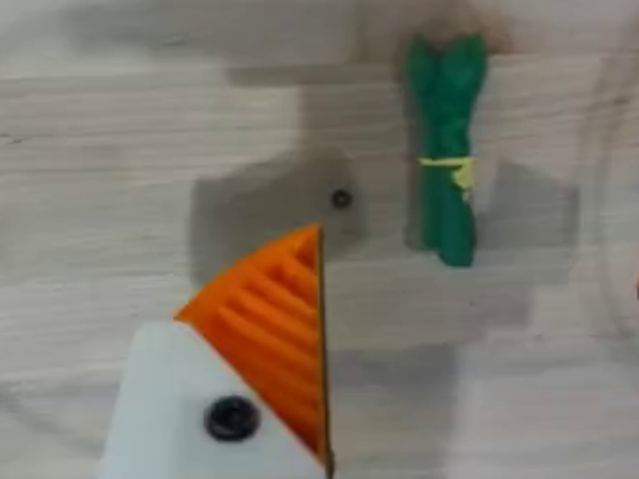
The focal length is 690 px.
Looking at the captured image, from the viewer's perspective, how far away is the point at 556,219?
0.342 meters

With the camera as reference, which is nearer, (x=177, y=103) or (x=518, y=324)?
(x=177, y=103)

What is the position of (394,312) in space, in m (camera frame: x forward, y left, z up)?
(0.340, -0.037, -0.036)

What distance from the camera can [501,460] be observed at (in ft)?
1.156

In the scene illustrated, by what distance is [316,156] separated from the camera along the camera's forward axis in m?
0.330

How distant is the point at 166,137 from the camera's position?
323mm

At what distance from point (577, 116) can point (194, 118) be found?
183 mm

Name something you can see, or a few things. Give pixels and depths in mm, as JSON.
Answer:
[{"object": "vegetable", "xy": [442, 149], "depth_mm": 313}]

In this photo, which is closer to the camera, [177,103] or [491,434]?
[177,103]

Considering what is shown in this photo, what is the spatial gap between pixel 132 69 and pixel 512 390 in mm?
241

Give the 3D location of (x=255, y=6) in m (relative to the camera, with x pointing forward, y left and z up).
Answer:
(0.322, 0.029, 0.106)

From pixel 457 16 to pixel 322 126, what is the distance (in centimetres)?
8.2

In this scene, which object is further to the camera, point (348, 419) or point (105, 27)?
point (348, 419)

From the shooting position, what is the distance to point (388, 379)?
0.343 metres

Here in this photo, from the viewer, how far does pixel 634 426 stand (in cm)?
35.6

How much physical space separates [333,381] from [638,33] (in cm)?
22.4

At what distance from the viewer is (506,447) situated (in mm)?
352

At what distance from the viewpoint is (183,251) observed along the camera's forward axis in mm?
328
